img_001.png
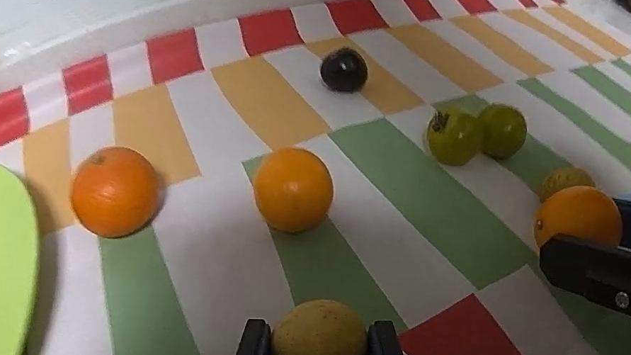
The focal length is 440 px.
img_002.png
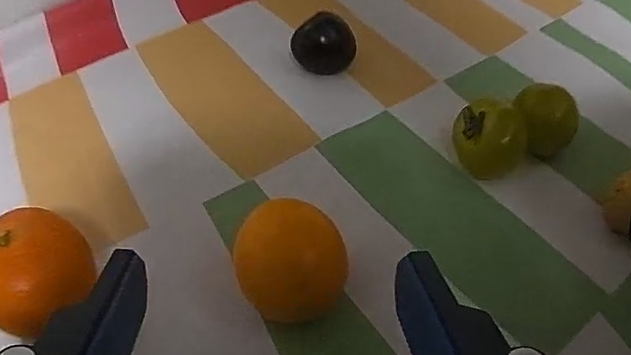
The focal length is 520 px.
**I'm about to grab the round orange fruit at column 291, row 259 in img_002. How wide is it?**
around 32 mm

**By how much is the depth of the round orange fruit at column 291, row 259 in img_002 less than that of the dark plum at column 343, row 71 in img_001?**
110 mm

